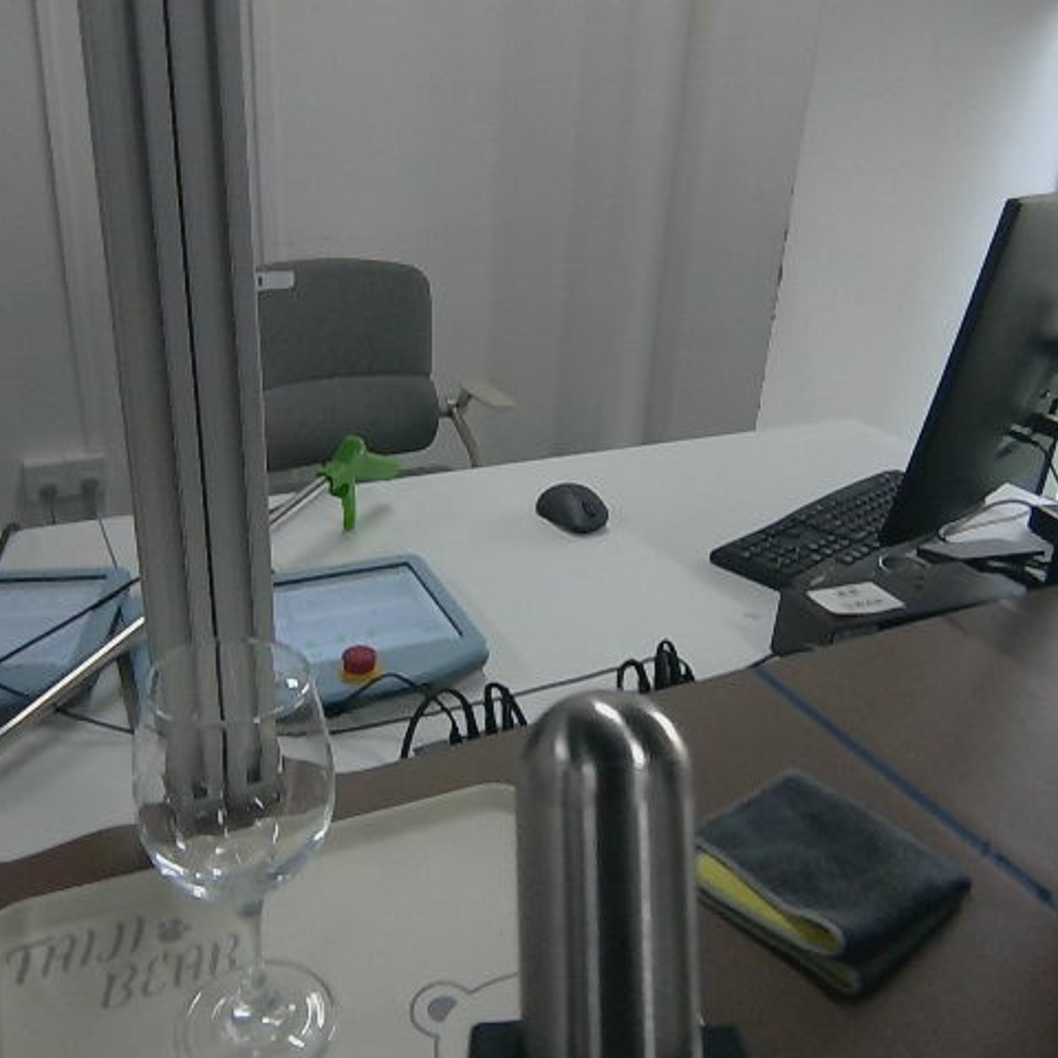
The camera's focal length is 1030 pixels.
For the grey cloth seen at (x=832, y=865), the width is 0.126 m.
